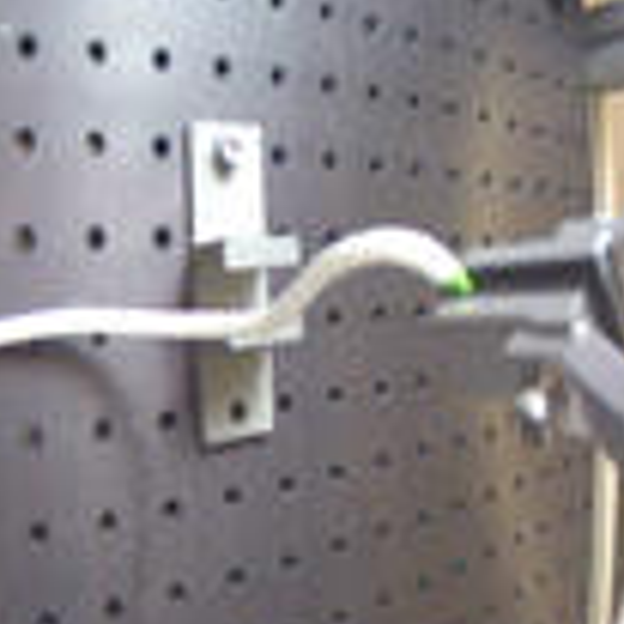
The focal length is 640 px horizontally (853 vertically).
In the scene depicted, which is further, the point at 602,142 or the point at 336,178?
the point at 602,142

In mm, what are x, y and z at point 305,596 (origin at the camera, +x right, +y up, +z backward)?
(-3, -89, -255)

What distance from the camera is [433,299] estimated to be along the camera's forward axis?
0.294 metres

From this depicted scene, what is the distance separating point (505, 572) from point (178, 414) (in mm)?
204

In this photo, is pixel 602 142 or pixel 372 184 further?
pixel 602 142

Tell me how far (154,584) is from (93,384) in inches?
2.33

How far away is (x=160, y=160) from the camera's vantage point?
0.220 m

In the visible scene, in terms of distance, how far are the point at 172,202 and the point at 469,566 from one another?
0.204 meters

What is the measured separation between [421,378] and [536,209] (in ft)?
0.363

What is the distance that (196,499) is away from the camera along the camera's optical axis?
0.747 feet

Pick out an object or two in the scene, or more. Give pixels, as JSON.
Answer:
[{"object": "fixture", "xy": [233, 269]}]

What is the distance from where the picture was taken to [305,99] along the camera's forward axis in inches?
10.00

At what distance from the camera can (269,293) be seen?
0.246 m

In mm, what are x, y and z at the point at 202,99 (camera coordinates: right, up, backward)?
(-40, 59, -228)

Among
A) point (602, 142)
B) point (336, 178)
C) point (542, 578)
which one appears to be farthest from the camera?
point (602, 142)

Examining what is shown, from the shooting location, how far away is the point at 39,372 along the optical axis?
196 millimetres

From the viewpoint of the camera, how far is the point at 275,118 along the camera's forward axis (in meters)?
0.246

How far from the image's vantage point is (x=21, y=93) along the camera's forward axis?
0.190 metres
